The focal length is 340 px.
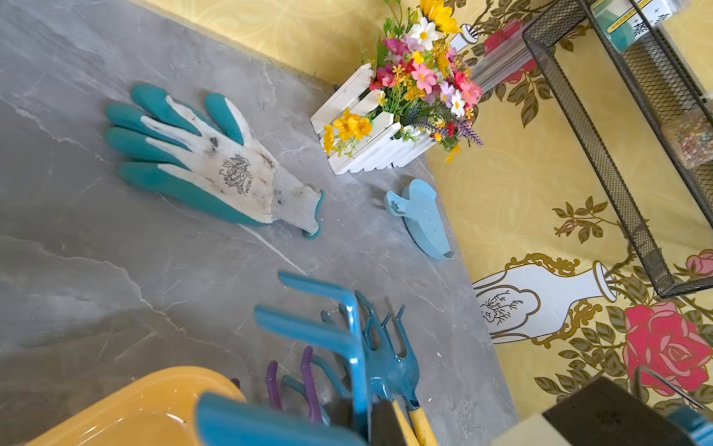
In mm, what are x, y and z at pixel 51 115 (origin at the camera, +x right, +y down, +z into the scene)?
(-242, -79, 272)

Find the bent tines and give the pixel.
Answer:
[306,332]

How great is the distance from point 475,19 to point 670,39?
29.3 centimetres

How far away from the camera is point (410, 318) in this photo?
1.604 ft

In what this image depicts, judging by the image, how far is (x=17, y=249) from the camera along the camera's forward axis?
8.91 inches

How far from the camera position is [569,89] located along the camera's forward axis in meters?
0.591

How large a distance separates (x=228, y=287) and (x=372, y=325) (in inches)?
7.11

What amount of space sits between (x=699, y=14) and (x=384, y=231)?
56.4 cm

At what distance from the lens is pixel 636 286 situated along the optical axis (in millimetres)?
552

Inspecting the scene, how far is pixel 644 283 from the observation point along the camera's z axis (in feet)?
1.789

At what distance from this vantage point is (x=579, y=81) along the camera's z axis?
2.011 feet

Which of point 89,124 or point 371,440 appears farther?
point 89,124

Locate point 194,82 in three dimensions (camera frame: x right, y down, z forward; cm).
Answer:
(-18.3, -14.8, 38.6)

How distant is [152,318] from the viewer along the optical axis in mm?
264

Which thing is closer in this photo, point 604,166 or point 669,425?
point 669,425

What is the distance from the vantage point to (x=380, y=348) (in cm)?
40.9

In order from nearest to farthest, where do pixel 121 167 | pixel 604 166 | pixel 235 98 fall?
pixel 121 167 → pixel 235 98 → pixel 604 166

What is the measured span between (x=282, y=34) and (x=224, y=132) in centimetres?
21.4
